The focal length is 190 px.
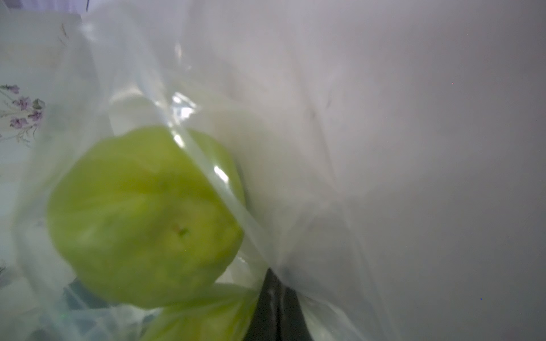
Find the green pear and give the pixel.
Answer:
(142, 218)

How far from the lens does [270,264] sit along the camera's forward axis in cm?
14.8

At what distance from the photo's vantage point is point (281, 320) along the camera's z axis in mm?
67
